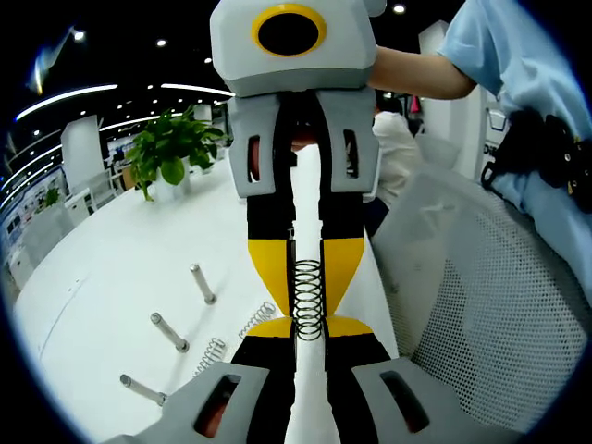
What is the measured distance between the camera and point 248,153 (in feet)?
0.326

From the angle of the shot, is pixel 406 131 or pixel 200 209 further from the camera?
pixel 406 131

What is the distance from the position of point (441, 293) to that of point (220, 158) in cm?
130.1

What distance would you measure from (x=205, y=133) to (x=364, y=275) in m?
0.572

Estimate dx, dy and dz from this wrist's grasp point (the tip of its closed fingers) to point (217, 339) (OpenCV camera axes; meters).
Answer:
(-0.097, 0.067, 0.057)

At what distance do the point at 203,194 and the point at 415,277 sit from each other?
24.05 inches

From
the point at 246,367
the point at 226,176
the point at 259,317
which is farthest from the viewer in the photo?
the point at 226,176

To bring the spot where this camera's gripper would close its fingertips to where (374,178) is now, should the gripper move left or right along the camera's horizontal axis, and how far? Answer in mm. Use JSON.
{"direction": "right", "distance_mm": 32}

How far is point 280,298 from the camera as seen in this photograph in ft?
0.335

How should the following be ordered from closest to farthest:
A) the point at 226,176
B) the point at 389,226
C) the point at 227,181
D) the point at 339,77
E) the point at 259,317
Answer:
the point at 339,77
the point at 259,317
the point at 389,226
the point at 227,181
the point at 226,176

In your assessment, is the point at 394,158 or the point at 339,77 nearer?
the point at 339,77

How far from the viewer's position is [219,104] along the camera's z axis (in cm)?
484.8

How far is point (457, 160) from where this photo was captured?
0.735 meters

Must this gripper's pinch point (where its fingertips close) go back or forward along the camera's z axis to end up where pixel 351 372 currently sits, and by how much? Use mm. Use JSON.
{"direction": "back", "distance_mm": 64}

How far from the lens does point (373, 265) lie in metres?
0.274

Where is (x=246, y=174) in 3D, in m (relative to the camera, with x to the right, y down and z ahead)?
(-0.031, -0.027, 0.099)

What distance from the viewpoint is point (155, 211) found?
0.486 m

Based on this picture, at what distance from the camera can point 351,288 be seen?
24.0 centimetres

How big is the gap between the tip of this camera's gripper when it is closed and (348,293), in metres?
0.131

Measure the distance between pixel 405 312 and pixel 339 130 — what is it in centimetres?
21.9

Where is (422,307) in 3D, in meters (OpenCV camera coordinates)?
(0.141, 0.099, 0.188)

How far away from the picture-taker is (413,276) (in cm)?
21.9

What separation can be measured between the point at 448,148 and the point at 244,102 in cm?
108.9

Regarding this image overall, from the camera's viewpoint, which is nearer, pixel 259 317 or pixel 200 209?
pixel 259 317

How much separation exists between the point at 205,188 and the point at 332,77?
0.667 metres

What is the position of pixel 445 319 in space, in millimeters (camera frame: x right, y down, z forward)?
(155, 104, 154)

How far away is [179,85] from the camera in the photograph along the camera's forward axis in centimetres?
350.4
